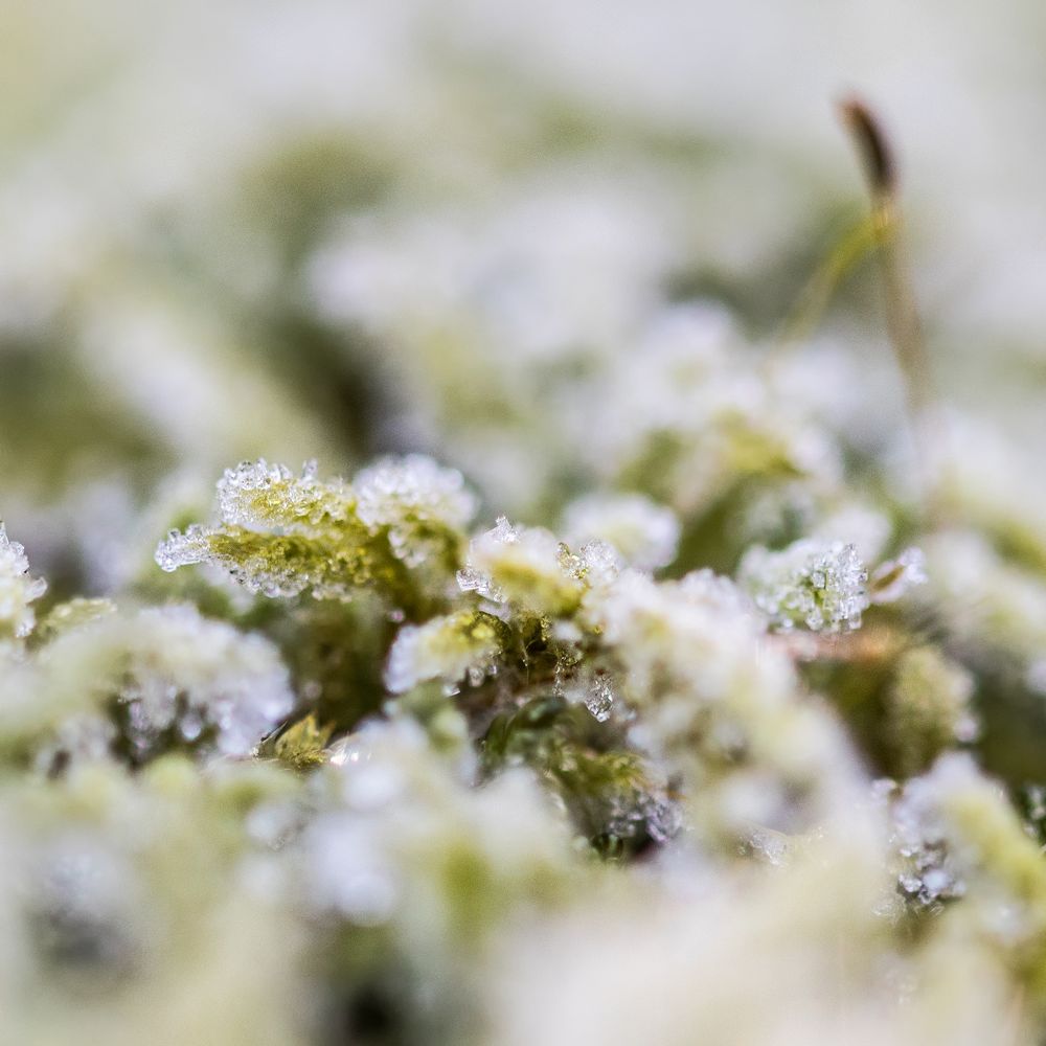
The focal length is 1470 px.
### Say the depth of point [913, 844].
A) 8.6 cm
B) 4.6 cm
B

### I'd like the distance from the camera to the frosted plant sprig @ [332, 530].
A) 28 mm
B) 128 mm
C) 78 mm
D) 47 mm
D

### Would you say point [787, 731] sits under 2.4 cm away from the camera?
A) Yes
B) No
B

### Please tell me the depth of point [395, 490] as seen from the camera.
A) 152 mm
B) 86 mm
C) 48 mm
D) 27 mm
C

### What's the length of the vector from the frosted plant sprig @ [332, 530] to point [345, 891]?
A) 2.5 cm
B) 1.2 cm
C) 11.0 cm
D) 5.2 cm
B

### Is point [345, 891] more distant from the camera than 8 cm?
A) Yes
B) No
B

